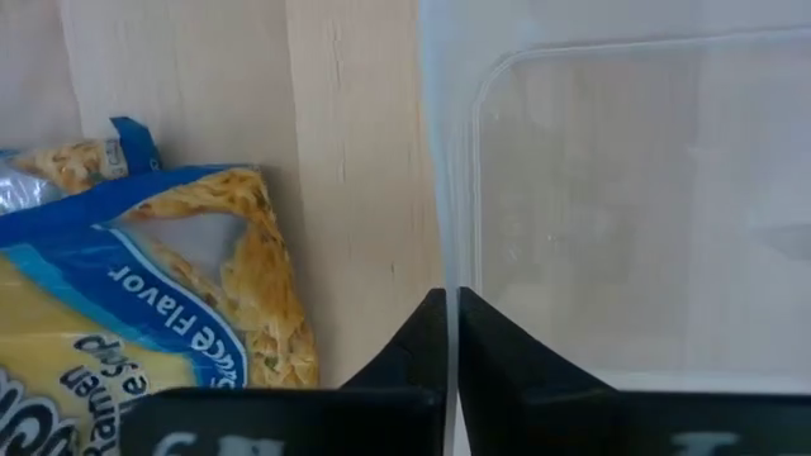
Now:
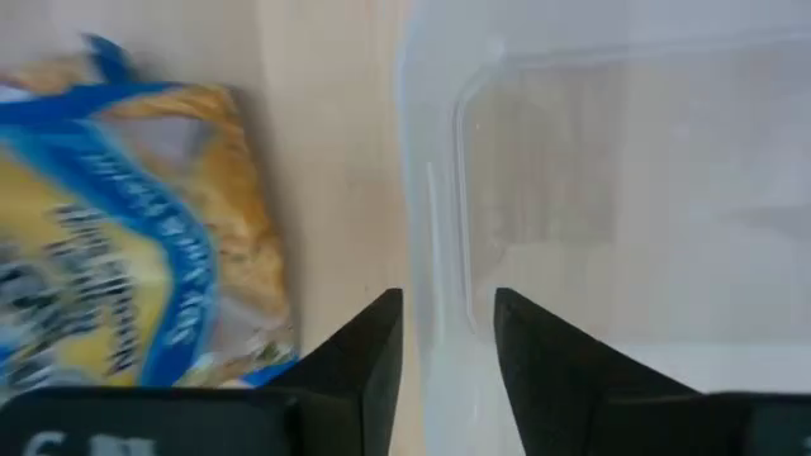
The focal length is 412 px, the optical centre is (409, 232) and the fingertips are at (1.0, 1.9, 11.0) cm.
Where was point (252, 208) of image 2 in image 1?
[286, 302]
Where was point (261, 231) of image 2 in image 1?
[295, 328]
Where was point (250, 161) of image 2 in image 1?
[283, 251]
